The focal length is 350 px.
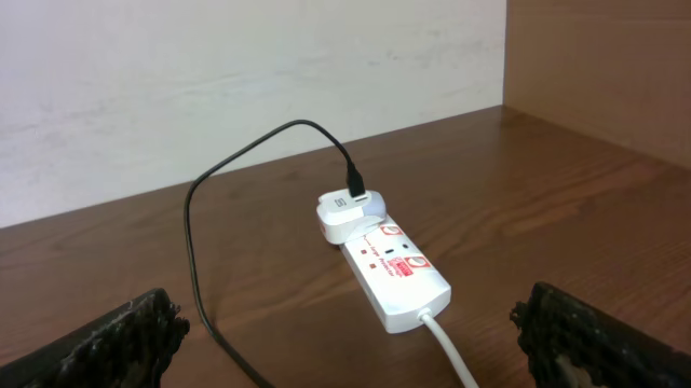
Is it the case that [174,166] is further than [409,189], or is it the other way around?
[174,166]

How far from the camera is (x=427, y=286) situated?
0.286 meters

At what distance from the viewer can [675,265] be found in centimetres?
30.0

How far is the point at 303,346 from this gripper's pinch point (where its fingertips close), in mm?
208

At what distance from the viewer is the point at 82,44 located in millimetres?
458

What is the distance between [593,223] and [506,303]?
15.6cm

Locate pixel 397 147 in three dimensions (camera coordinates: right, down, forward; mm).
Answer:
(96, -78, 604)

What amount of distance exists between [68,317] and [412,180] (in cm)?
43.1

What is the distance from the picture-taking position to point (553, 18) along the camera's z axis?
563 millimetres

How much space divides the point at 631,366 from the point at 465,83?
26.81 inches

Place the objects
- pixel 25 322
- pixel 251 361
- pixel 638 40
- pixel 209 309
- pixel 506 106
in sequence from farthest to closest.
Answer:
pixel 506 106
pixel 638 40
pixel 25 322
pixel 209 309
pixel 251 361

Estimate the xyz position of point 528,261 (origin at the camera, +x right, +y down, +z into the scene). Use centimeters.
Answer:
(17.6, 6.5, 32.9)

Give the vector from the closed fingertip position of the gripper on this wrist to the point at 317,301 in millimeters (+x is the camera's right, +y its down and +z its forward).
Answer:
(-22, 65, 226)

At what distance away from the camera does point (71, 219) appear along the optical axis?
53.9 cm

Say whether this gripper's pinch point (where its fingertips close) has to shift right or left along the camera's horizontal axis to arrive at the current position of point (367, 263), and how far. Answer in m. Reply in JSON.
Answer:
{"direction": "right", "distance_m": 0.023}

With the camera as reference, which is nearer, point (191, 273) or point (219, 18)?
point (191, 273)

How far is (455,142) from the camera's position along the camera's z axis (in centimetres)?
58.3

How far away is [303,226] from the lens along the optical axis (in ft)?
1.403

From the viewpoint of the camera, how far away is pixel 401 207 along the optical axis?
1.447 feet

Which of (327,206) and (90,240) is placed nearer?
(327,206)

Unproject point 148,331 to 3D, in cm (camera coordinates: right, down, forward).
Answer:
(-4.6, 3.3, 8.3)

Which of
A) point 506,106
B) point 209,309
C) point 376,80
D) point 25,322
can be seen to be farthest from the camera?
point 506,106

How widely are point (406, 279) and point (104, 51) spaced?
491 millimetres

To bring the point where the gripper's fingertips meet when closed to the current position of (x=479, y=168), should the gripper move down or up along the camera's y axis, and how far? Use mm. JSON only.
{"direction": "up", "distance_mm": 69}

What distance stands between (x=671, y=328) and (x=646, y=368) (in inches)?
10.89

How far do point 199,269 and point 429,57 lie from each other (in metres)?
0.512

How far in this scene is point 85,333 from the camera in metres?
0.071
